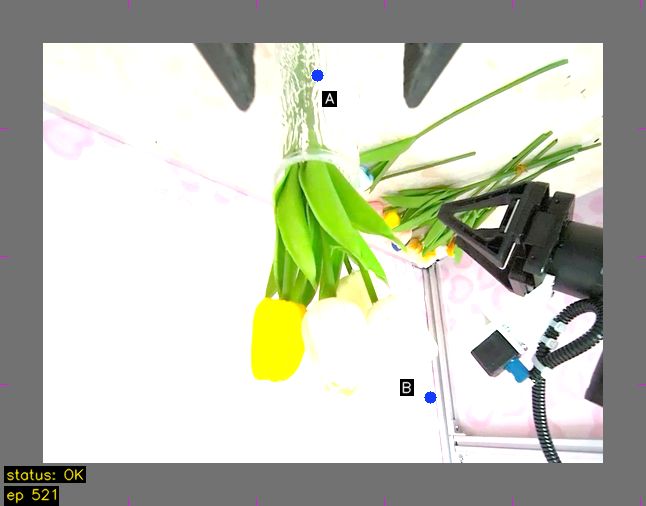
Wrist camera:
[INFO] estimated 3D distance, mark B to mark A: 704 millimeters
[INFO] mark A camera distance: 250 millimeters
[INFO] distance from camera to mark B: 738 millimeters
